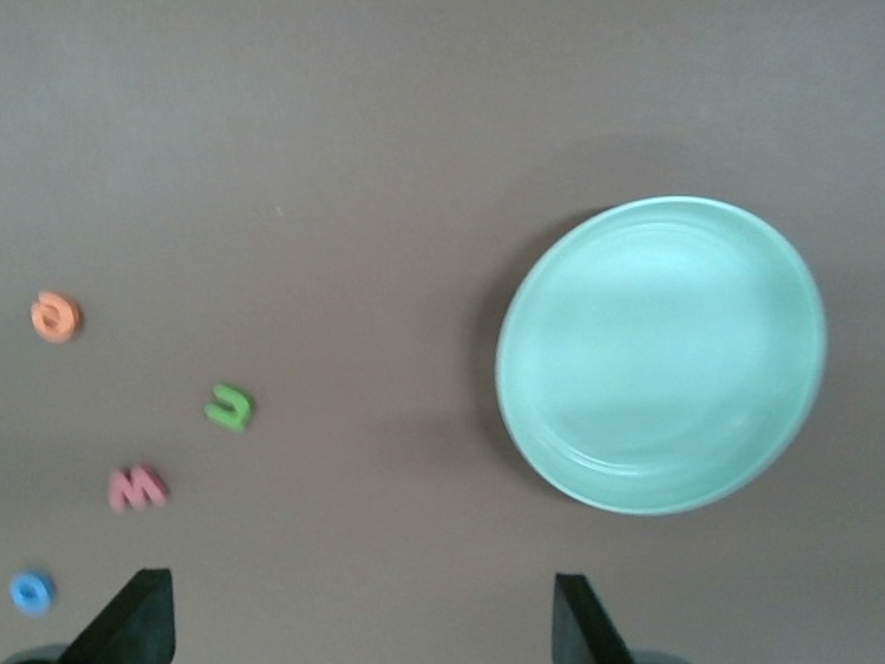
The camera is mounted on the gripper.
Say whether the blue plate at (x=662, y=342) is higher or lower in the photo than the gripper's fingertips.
The blue plate at (x=662, y=342) is higher in the photo.
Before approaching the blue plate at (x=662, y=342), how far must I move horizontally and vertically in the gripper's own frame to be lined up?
To center the blue plate at (x=662, y=342) on the tool axis, the gripper moves 17.1 cm right and 3.8 cm up.
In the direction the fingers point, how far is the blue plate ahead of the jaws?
The approach-axis offset between the TCP and the blue plate is 24.8 cm.
